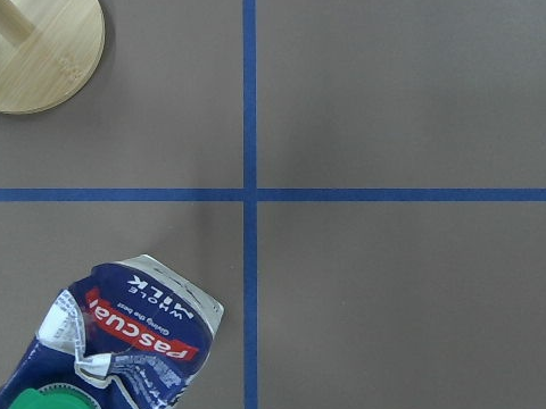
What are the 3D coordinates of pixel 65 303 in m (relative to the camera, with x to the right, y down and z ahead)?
(-0.076, 0.037, 0.191)

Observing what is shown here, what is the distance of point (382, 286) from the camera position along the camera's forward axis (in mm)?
403

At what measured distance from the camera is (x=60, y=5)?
15.22 inches

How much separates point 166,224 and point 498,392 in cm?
27.5

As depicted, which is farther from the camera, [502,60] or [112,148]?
[502,60]

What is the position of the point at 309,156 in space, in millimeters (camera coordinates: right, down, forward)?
(28, -37, 406)

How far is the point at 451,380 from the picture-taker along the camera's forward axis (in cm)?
40.2

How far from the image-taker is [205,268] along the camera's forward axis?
394mm

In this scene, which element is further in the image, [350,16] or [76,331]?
[350,16]

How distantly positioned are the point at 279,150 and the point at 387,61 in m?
0.11

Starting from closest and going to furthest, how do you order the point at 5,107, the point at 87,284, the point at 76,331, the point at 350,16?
1. the point at 76,331
2. the point at 87,284
3. the point at 5,107
4. the point at 350,16

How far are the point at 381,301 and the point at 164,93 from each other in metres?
0.23

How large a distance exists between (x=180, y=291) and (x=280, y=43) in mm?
217

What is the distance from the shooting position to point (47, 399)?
0.634ft

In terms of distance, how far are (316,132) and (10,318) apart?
0.878 feet

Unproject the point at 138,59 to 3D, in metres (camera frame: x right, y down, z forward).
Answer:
(-0.104, -0.112, 0.401)

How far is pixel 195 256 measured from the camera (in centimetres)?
39.4

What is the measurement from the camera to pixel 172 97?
401 mm

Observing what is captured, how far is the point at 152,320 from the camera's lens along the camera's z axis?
0.24 meters

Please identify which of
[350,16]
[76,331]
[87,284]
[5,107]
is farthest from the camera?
[350,16]

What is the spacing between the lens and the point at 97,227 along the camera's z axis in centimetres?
39.0

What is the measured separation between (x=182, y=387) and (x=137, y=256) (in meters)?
0.21

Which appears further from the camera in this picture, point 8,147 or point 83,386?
point 8,147
